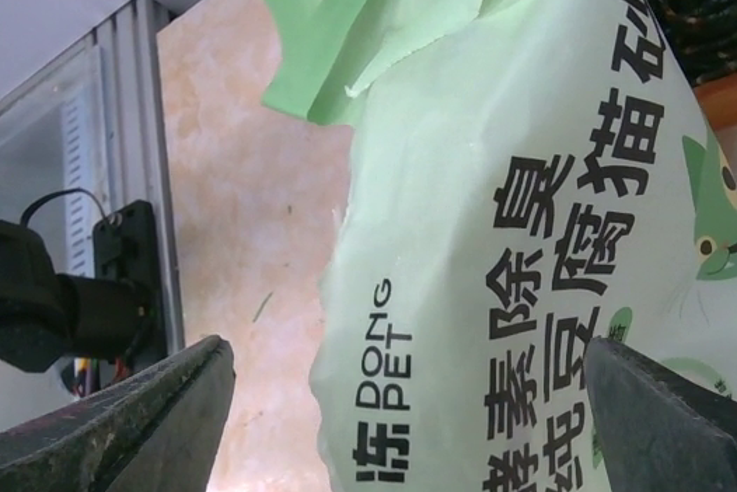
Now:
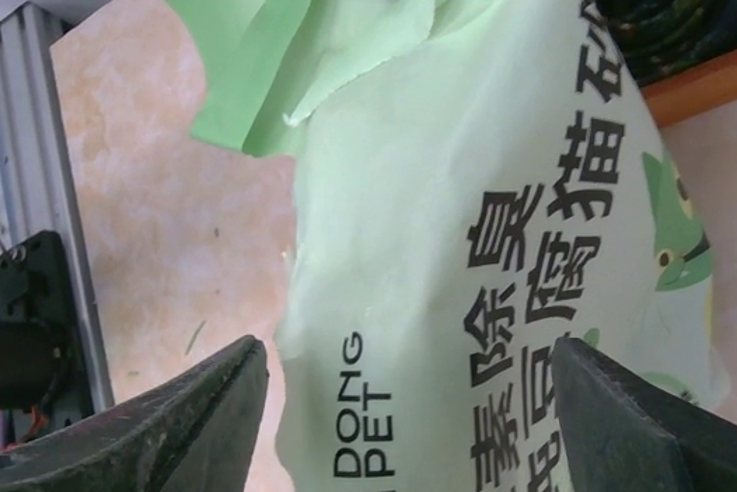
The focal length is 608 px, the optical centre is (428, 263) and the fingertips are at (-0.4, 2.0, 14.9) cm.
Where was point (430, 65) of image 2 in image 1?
[477, 41]
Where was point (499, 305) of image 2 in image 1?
[525, 269]
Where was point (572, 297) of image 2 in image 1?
[603, 272]
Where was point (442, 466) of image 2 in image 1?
[455, 408]
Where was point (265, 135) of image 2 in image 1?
[328, 106]
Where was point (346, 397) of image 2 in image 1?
[373, 336]
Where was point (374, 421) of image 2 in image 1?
[395, 358]
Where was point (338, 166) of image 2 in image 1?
[388, 131]
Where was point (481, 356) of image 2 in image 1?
[501, 312]
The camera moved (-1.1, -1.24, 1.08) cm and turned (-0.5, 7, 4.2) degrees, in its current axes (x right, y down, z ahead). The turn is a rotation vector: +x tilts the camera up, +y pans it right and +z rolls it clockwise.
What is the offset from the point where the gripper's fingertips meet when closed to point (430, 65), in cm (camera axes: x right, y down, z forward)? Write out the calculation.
Same point in image 1: (477, 41)
Lens distortion: small
With the camera's turn undone = (477, 41) rotated by (0.5, -7, -4.2) degrees = (386, 35)
Shift in x = 386 − 430 = -44 px
Pixels from centre = 386 − 428 = -42 px
Depth = (focal length × move right − pixels from centre × move ahead) ÷ shift = (608 × (-1.1) − (-42) × 1.08) ÷ (-44) = (-668.8 − (-45.36)) ÷ (-44) = -623.44 ÷ (-44) = 14.2 cm
Right of the camera = (x − centre x) × depth ÷ focal length = (430 − 428) × 14.2 ÷ 608 = 0.0 cm
Down from the camera = (y − centre y) × depth ÷ focal length = (65 − 263) × 14.2 ÷ 608 = -4.6 cm
From the fingertips = (right, down, depth) − fingertips = (0.0, -4.6, 14.2) − (-0.4, 2.0, 14.9) = (0.4, -6.6, -0.7) cm
Would the fingertips close on that exact spot? no
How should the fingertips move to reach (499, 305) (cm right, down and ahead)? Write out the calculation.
Same point in image 1: (525, 269)
Lens distortion: small
With the camera's turn undone = (525, 269) rotated by (0.5, -7, -4.2) degrees = (450, 259)
Shift in x = 450 − 499 = -49 px
Pixels from centre = 450 − 428 = 22 px
Depth = (focal length × move right − pixels from centre × move ahead) ÷ shift = (608 × (-1.1) − 22 × 1.08) ÷ (-49) = (-668.8 − 23.76) ÷ (-49) = -692.56 ÷ (-49) = 14.1 cm
Right of the camera = (x − centre x) × depth ÷ focal length = (499 − 428) × 14.1 ÷ 608 = 1.6 cm
Down from the camera = (y − centre y) × depth ÷ focal length = (305 − 263) × 14.1 ÷ 608 = 1.0 cm
From the fingertips = (right, down, depth) − fingertips = (1.6, 1.0, 14.1) − (-0.4, 2.0, 14.9) = (2.0, -1.0, -0.8) cm
Would the fingertips close on that exact spot? maybe
